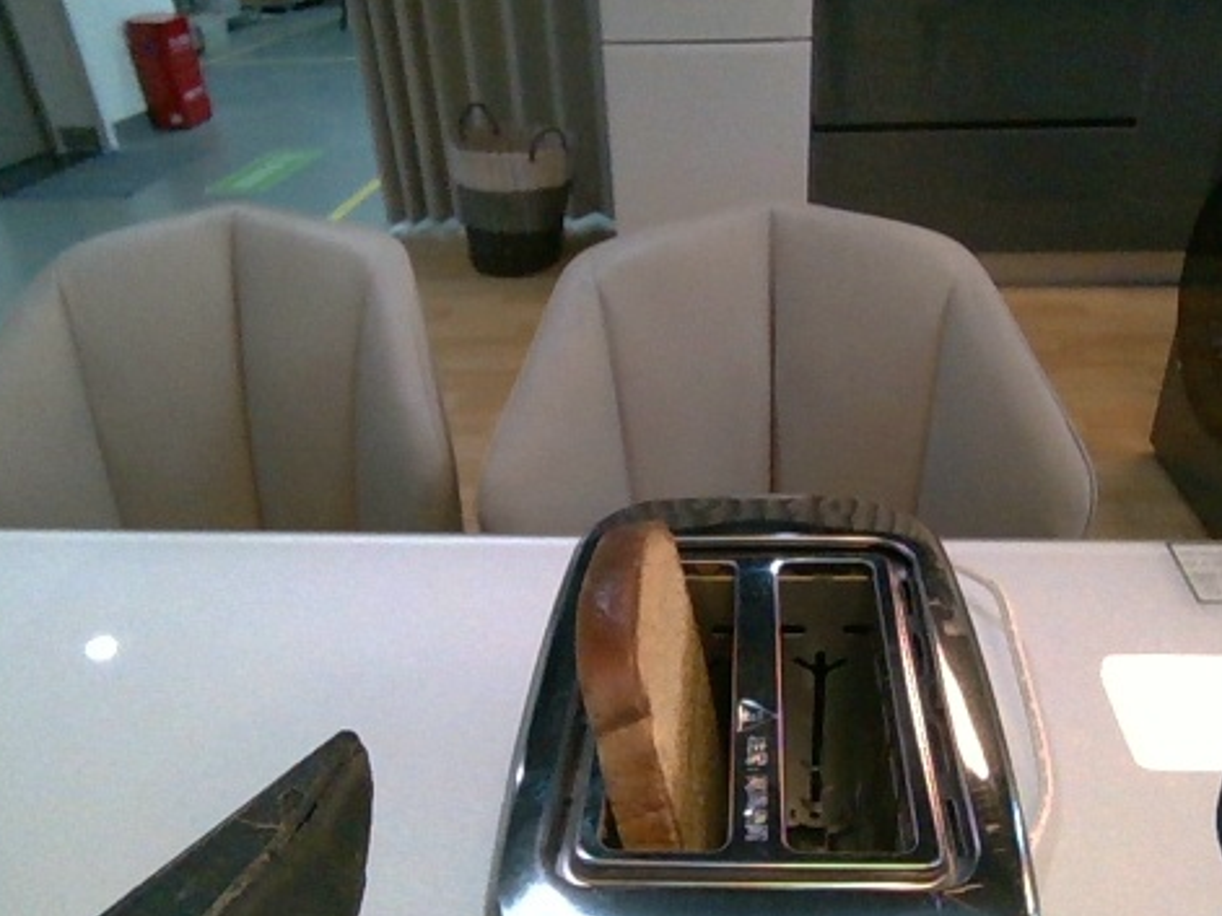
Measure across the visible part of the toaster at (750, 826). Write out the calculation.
True size: about 14.9 cm
Edges: (499, 826), (1023, 826)
Apparent size = 1023 - 499 = 524 px
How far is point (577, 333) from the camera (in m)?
0.852
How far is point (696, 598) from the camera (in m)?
0.406
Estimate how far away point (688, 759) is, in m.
0.320
